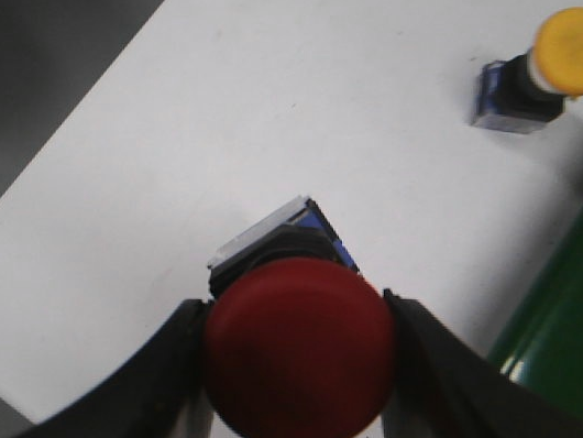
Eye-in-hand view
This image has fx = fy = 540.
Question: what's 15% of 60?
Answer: 15% of 60 is 9.

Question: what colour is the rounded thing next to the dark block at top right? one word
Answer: Orange

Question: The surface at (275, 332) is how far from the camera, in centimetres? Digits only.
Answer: 10.3

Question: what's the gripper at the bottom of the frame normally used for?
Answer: It's used to grasp and move objects.

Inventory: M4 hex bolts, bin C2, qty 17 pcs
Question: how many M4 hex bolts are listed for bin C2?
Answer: 17 pcs

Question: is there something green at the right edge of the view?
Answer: Yes, there's a dark green item at the right edge.

